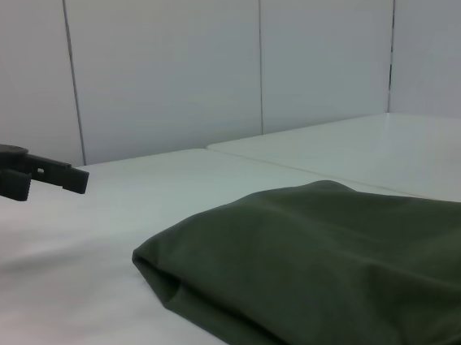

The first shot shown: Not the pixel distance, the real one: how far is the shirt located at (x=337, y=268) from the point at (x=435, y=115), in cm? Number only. 101.3
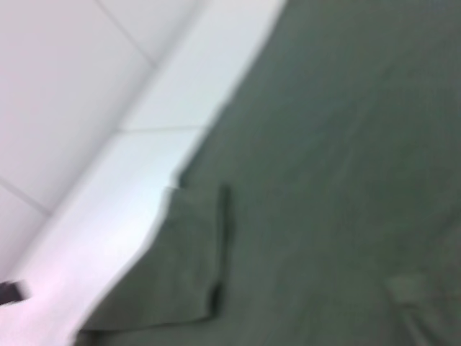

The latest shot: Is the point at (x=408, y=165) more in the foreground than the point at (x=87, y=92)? yes
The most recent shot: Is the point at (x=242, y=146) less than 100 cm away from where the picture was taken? yes
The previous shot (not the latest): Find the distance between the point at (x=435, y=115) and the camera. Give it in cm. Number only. 119.0
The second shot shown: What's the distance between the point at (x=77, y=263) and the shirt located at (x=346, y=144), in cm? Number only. 45.8
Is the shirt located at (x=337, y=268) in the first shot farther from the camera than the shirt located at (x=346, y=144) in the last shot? no
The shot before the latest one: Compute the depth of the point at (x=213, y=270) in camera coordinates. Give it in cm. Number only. 35.1
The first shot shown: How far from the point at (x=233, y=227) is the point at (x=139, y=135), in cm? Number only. 61.8
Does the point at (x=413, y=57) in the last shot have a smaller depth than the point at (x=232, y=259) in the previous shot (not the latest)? no
